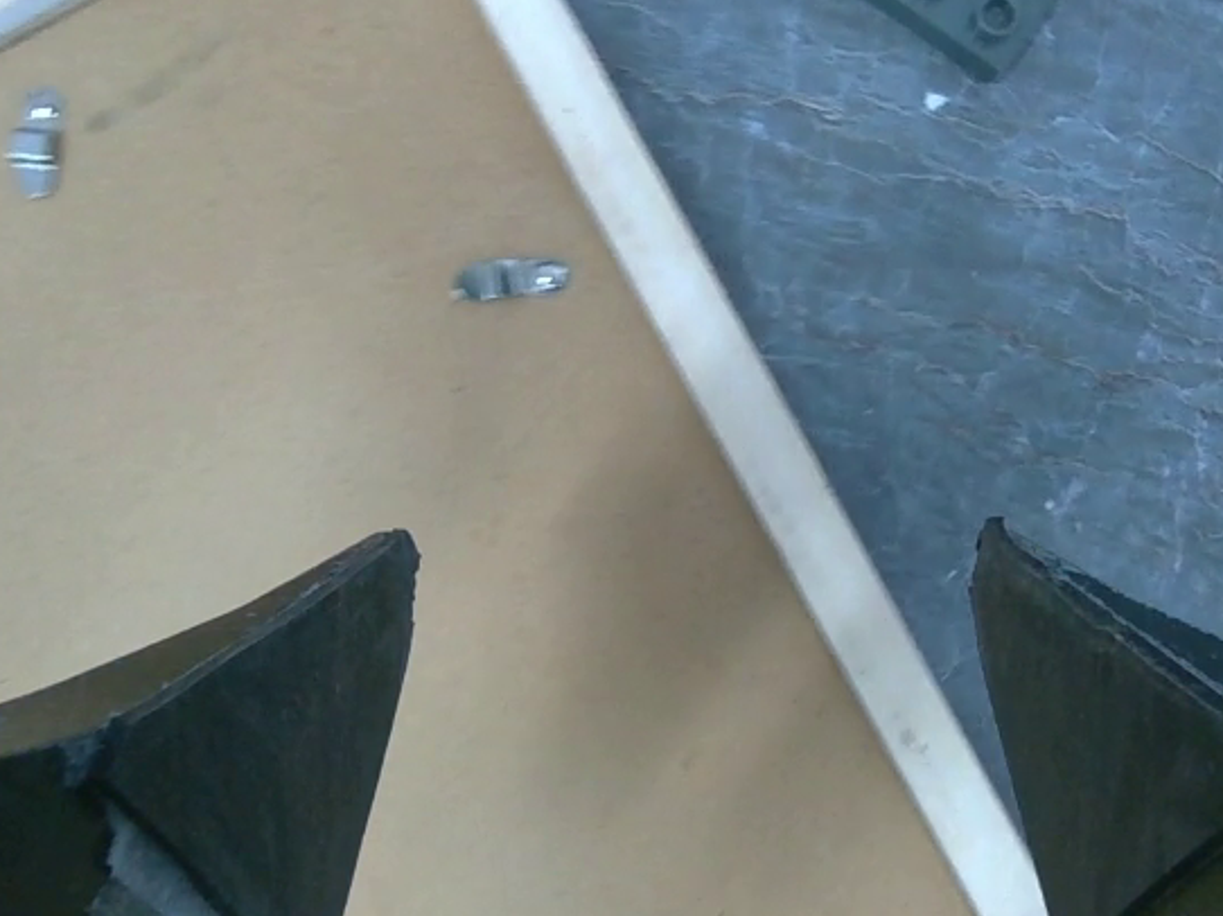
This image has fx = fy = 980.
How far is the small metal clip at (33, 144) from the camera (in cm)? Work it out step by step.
True size ~ 2.3 cm
Edge pixels: (29, 197), (38, 91)
Size in pixels = sqrt((38 - 29)**2 + (197 - 91)**2) = 106 px
Depth = focal length * true size / size in pixels = 980 * 2.3 / 106 = 21.3 cm
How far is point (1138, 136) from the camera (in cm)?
21.8
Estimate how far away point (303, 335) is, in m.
0.212
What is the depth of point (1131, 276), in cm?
22.0
